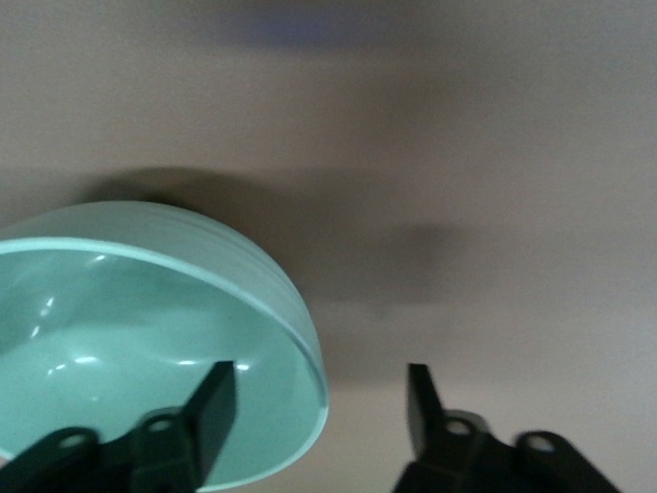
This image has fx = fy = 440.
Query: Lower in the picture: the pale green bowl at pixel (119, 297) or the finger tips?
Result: the finger tips
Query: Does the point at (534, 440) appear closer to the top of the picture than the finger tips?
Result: no
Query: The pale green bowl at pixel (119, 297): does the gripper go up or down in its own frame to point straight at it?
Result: up
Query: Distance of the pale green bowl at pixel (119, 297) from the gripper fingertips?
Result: around 3.7in
